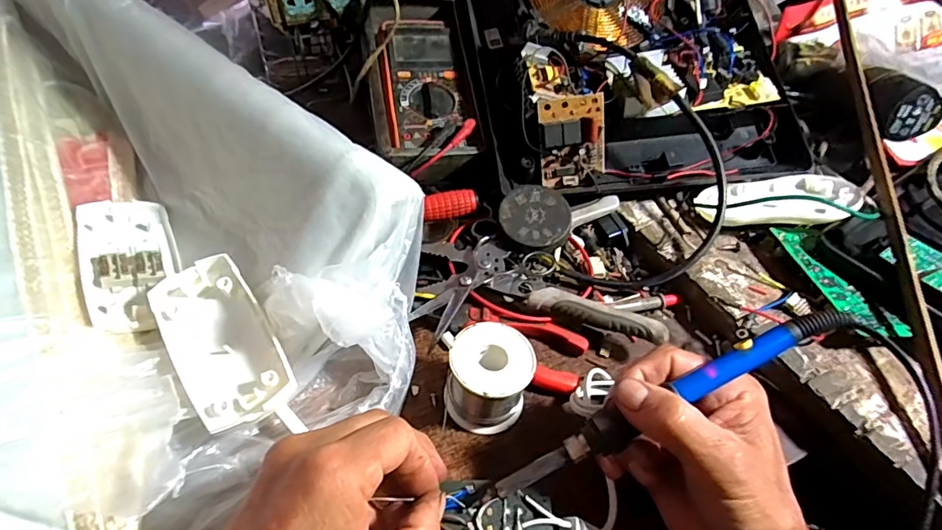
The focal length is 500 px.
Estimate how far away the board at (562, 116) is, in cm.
44.3
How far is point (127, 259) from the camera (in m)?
0.320
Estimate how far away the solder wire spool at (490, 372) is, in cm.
31.7
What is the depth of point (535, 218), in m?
0.397
